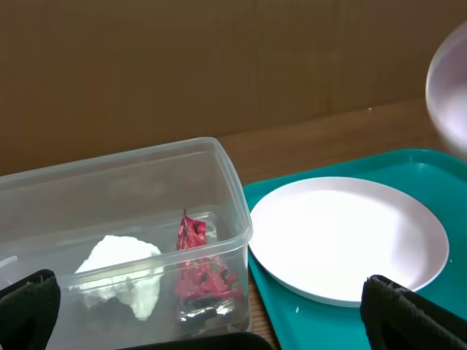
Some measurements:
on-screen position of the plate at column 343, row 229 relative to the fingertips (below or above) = above
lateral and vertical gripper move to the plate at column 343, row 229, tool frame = 14.2 centimeters to the right, then 12.8 centimeters down
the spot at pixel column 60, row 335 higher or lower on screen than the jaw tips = lower
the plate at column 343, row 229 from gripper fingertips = 28.2 centimeters
